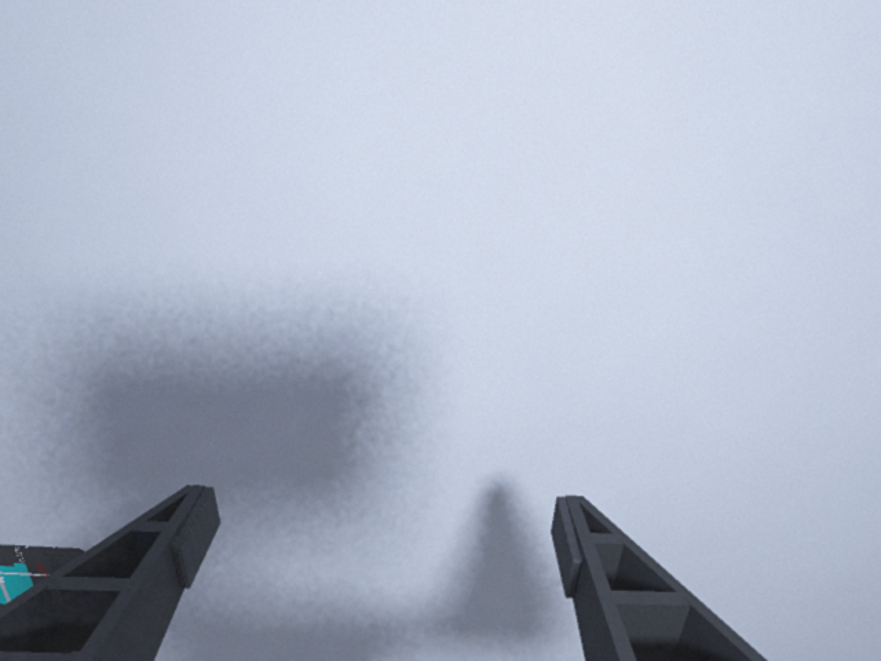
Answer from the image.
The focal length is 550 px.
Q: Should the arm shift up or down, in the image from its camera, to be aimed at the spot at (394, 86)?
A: Up
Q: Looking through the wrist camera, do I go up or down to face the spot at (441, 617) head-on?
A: Down
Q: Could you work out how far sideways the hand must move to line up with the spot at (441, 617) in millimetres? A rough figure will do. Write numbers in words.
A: Right thirteen millimetres
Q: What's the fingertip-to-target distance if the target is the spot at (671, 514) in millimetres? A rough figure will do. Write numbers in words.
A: One hundred sixteen millimetres
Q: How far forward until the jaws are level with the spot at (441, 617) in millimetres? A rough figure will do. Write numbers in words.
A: Forty-eight millimetres
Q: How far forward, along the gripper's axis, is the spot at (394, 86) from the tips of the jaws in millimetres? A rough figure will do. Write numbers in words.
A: Forty-nine millimetres
